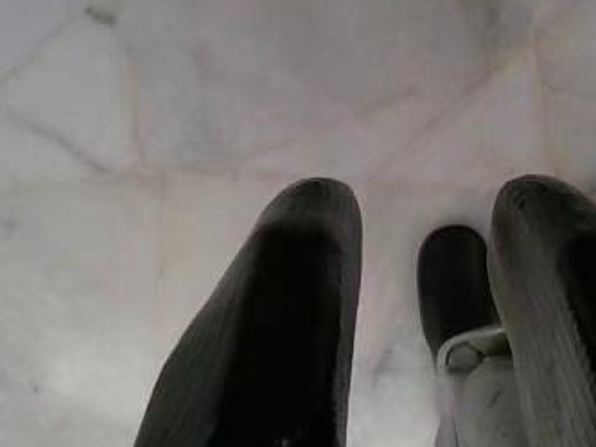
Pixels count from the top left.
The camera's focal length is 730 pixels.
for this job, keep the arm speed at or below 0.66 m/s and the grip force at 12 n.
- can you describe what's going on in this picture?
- the camera is looking down at a pale, marble-like surface with faint veins and seams. two dark, rounded gripper fingers reach in from the bottom, and a smaller black rounded piece with a pale grey part sits beside the right one. nothing is being held between the fingers.
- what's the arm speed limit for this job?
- the arm speed limit is 0.66 m/s.
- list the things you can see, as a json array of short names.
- ["pale marble-like surface", "left dark gripper finger", "right dark gripper finger", "black rounded piece with a pale grey part"]
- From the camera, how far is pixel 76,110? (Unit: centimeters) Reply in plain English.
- The camera sees pixel 76,110 at a depth of 70.4 cm.
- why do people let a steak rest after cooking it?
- resting helps the meat hold on to its juices when you cut it.
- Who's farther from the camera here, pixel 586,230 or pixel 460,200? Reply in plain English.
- Of the pair pixel 586,230 and pixel 460,200, the one farther out is pixel 460,200.
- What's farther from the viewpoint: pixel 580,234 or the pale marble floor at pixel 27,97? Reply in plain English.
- Between the pale marble floor at pixel 27,97 and pixel 580,234, the one that lies farther from the camera is the pale marble floor at pixel 27,97.
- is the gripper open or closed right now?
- it's open
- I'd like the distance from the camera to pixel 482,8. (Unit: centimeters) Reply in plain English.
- Measured from the camera, pixel 482,8 is 63.6 cm away.
